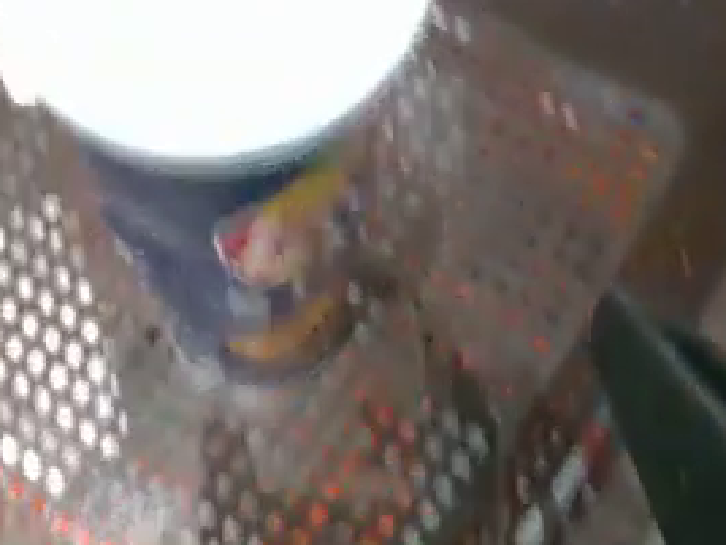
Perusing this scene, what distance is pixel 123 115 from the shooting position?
14.4 cm

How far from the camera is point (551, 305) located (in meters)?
0.354

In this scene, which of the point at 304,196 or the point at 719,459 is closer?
the point at 719,459

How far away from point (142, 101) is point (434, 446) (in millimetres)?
215

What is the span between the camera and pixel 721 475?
0.339 feet

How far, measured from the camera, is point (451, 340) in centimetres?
34.7

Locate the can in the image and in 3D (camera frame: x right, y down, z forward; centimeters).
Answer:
[218, 109], at (-2.3, -2.6, 14.5)

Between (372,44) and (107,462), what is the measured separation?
0.753 feet

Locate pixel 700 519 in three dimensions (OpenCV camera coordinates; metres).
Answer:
(0.037, 0.028, 0.107)

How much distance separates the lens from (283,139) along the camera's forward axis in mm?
143

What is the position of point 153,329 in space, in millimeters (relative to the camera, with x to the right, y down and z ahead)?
(-80, 21, 335)

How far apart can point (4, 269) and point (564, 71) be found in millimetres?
233

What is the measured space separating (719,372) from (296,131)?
0.223 feet

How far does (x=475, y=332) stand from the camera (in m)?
0.349

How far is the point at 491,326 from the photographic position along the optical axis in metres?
0.350

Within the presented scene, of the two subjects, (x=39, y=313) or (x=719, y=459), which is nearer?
(x=719, y=459)

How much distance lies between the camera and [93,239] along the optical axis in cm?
34.4
